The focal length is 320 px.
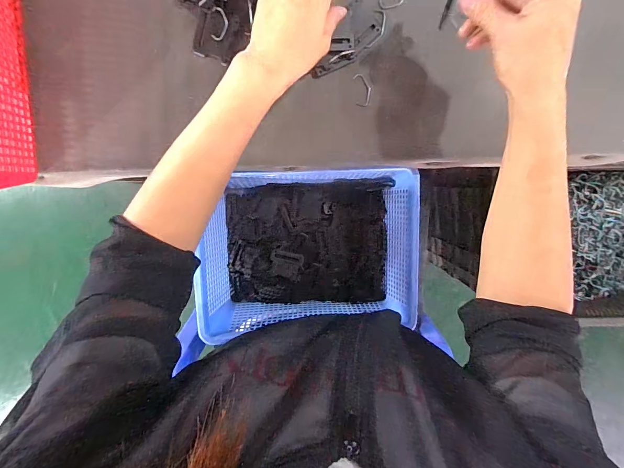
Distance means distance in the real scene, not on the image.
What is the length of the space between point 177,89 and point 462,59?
326 mm

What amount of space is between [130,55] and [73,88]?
0.080 m

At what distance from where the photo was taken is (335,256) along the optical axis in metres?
0.500

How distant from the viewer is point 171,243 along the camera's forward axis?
284 mm

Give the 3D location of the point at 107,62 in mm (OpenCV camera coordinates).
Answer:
(-230, -192, 357)

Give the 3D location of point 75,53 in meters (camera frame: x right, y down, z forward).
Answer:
(-0.268, -0.204, 0.360)

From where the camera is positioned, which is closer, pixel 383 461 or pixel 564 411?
pixel 383 461

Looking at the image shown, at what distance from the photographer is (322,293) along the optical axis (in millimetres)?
510

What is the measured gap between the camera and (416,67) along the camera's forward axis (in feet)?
1.205

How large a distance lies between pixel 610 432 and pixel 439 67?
5.938 ft

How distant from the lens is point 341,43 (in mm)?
348

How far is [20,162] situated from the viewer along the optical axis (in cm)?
34.5

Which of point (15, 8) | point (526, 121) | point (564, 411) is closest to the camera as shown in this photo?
point (564, 411)

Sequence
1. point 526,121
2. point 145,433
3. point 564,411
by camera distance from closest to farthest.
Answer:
1. point 145,433
2. point 564,411
3. point 526,121

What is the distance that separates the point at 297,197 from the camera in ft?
1.588

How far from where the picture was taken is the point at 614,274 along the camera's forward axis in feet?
1.748

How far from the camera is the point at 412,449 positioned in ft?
0.689

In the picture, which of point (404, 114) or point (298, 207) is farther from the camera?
point (298, 207)

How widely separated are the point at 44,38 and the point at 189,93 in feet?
0.548

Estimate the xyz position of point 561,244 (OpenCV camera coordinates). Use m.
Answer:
(0.223, 0.010, 0.285)

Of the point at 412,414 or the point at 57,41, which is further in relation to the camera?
the point at 57,41

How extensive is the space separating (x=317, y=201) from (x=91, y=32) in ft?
1.092

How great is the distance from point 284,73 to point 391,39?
16.1 cm
